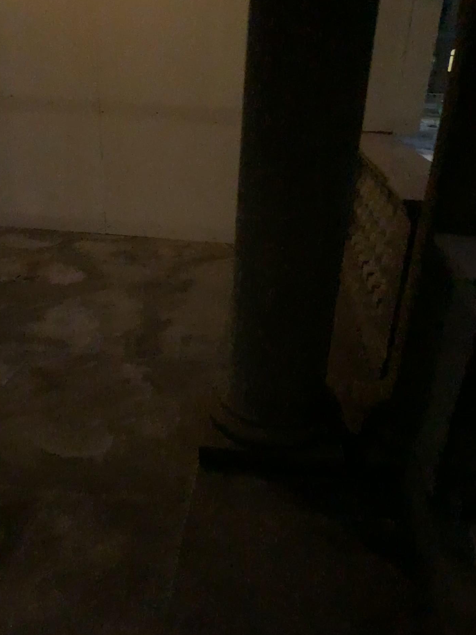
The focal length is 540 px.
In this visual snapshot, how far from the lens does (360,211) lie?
387 centimetres

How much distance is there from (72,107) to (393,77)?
102 inches

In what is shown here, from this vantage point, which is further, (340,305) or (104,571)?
(340,305)

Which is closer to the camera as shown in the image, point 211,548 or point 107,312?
point 211,548

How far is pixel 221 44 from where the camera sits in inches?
162

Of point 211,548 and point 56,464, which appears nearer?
point 211,548

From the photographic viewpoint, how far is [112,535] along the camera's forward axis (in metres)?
1.81

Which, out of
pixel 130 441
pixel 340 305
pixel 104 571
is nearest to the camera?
pixel 104 571

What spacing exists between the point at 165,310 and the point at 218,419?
1.41 meters

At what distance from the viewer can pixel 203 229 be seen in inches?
188

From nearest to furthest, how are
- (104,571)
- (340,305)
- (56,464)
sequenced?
1. (104,571)
2. (56,464)
3. (340,305)

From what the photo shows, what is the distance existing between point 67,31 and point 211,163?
151 cm

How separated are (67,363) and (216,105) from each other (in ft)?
8.41

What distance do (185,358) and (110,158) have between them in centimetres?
245

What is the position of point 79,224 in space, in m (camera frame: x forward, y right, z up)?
(4.87, -1.44, 0.85)

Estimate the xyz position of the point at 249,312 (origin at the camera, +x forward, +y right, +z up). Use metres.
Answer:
(1.99, 0.04, 0.02)

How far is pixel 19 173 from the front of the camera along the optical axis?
185 inches

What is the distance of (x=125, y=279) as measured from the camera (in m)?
3.92

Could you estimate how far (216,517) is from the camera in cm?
191

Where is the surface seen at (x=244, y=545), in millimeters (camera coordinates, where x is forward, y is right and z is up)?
(1803, 21, -760)

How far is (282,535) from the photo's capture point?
1850 mm

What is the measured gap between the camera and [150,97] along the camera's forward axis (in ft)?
14.3

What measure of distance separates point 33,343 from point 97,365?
0.46m
